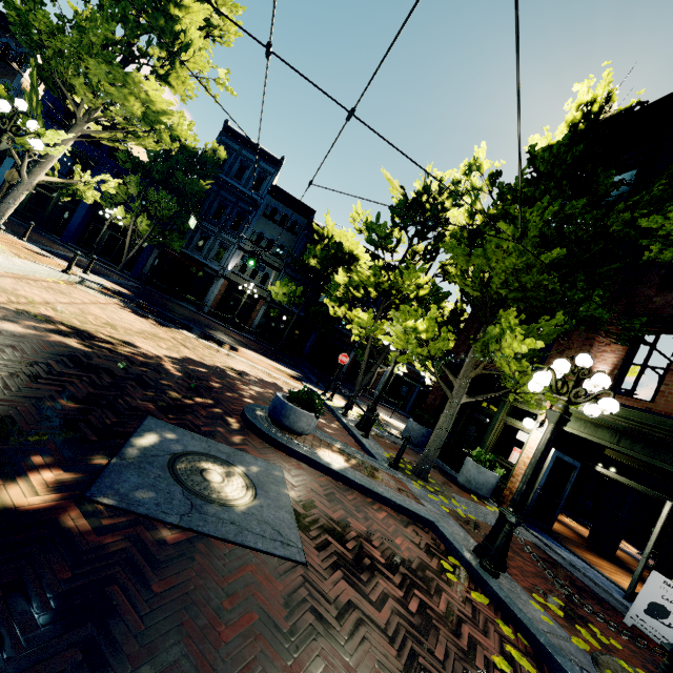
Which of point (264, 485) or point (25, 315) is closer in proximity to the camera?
point (264, 485)

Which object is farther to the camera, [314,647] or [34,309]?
[34,309]

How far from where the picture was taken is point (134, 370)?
611 centimetres

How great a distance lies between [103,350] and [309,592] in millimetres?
5710

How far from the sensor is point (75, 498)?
264cm

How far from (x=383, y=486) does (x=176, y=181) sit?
24271mm

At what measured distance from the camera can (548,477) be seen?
9602mm

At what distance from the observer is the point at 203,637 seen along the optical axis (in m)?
2.10

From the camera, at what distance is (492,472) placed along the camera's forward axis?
9.80 meters

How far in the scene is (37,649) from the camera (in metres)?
1.64

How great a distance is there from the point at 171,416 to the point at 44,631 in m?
3.43

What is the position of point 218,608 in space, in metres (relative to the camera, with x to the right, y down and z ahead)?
(-0.82, 1.89, 2.35)

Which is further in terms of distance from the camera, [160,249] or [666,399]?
[160,249]

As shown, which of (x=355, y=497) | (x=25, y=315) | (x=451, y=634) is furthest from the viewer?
(x=25, y=315)

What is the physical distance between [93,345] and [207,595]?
5622 millimetres

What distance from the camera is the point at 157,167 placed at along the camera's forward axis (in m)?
22.0

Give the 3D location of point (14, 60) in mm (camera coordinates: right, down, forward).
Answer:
(-22239, -19047, 23219)

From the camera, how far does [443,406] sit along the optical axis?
14.1m

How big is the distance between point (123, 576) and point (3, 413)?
217cm

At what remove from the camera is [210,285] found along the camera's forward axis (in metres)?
27.9

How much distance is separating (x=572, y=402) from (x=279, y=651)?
17.4ft

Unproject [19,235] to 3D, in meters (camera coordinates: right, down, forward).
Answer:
(-15.63, -5.00, 16.59)

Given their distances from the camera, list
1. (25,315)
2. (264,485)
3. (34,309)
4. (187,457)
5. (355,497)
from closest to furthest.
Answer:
1. (187,457)
2. (264,485)
3. (355,497)
4. (25,315)
5. (34,309)
